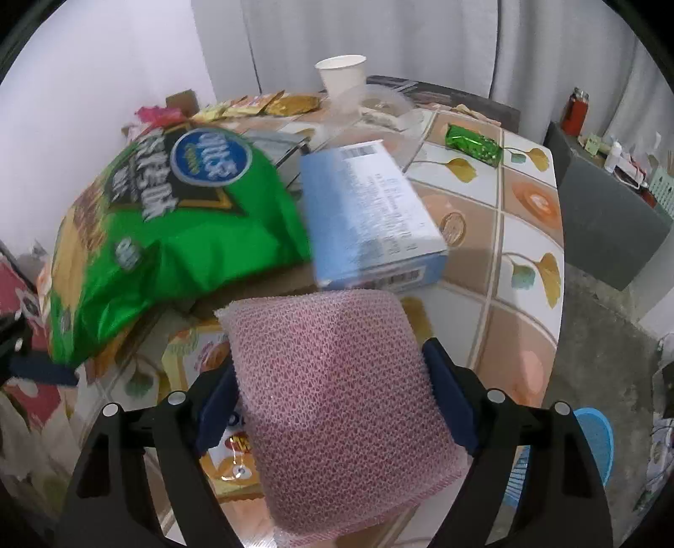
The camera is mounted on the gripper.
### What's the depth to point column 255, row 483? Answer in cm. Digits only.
9.2

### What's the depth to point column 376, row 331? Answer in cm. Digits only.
10.3

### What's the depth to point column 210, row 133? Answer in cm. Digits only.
15.4

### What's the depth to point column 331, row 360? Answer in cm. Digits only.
9.2

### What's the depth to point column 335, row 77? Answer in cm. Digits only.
27.5

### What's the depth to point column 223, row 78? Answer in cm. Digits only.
86.3

